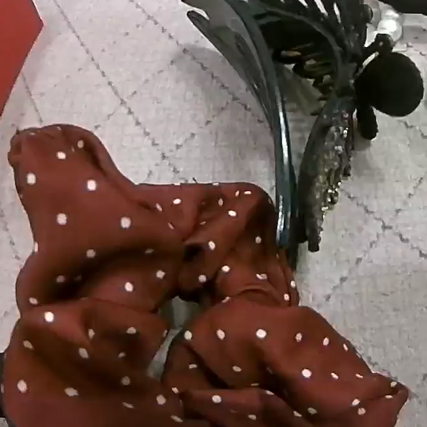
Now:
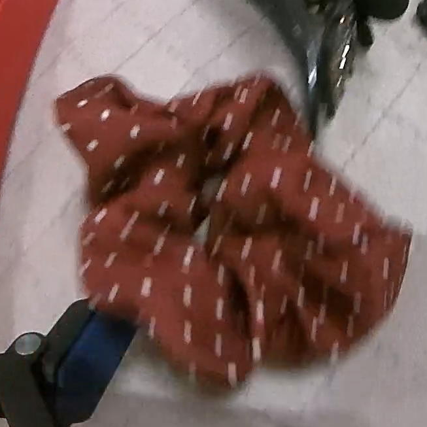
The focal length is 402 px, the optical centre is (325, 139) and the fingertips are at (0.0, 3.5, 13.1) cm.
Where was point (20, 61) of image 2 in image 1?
out of view
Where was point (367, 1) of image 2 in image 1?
[371, 87]
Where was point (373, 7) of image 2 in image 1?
[377, 99]
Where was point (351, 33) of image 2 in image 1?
[348, 129]
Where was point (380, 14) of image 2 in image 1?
[385, 109]
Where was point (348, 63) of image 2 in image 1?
[344, 163]
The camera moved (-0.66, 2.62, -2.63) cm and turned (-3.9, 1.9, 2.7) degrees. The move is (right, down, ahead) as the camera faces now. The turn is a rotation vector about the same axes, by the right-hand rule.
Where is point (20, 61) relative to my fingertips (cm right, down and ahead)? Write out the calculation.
In image 1: out of view, so can't triangulate
Depth ~ 14.4 cm
Right of the camera ~ -14.1 cm
Down from the camera ~ -3.6 cm
Offset = (right, down, depth) - fingertips = (-14.1, -3.6, 14.4) - (0.0, 3.5, 13.1) = (-14.1, -7.1, 1.3) cm
Is that point where the fingertips would close? no
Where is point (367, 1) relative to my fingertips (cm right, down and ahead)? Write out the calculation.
In image 1: (371, 87)
Lens distortion: too large to triangulate
Depth ~ 13.7 cm
Right of the camera ~ 1.5 cm
Down from the camera ~ -4.9 cm
Offset = (right, down, depth) - fingertips = (1.5, -4.9, 13.7) - (0.0, 3.5, 13.1) = (1.5, -8.4, 0.6) cm
Is that point where the fingertips would close? no
